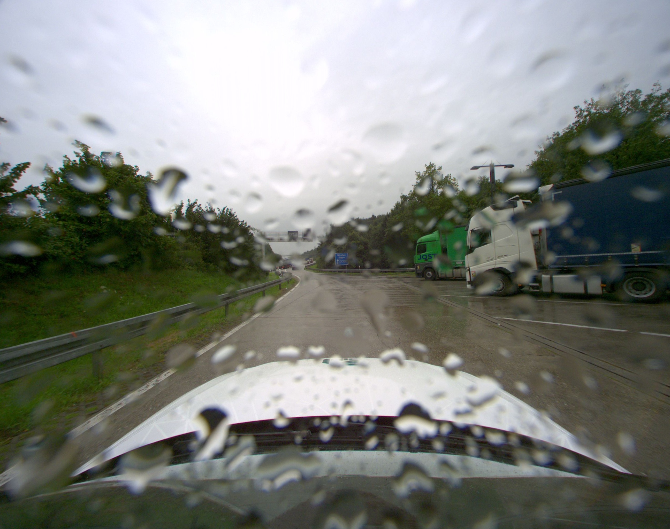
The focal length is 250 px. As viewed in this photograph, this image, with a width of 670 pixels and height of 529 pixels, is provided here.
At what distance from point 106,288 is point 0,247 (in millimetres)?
2593

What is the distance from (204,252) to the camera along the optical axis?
49.3ft

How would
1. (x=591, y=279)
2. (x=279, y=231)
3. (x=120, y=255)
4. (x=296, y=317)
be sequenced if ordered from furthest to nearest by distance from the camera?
(x=279, y=231), (x=120, y=255), (x=591, y=279), (x=296, y=317)

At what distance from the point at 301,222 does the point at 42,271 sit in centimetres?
3722

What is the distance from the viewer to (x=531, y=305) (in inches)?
312

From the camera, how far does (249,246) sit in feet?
64.9

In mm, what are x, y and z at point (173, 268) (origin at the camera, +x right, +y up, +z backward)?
(-8345, -261, -12553)

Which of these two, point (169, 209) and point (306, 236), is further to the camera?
point (306, 236)

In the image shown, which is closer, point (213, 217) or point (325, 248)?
point (213, 217)

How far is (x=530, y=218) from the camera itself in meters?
11.0

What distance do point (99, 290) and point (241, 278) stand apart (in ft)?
38.6

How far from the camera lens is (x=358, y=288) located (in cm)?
1518

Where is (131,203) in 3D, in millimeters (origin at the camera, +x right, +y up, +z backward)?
(-7165, 2036, -8633)

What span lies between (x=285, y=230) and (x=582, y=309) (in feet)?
132

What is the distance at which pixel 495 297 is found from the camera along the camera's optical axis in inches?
394

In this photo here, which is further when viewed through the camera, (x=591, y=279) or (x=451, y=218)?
(x=451, y=218)

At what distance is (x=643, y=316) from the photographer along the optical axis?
5847mm

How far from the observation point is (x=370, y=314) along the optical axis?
7.44 m

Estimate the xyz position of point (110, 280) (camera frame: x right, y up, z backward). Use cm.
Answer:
(-756, -58, -828)

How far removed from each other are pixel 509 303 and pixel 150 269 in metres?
15.1

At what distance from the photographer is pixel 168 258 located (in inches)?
452

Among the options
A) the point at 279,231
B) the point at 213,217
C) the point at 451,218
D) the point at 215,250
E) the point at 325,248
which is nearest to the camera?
the point at 215,250

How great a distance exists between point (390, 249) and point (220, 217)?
41.7 meters
